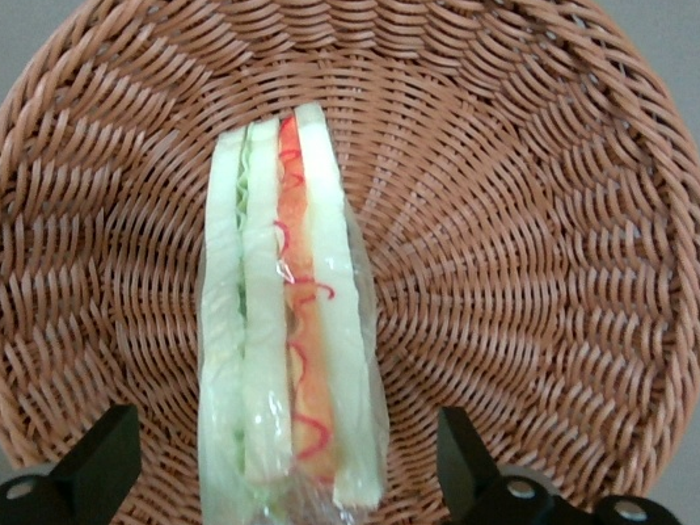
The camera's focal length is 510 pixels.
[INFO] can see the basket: Yes
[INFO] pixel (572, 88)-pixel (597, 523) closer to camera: Pixel (597, 523)
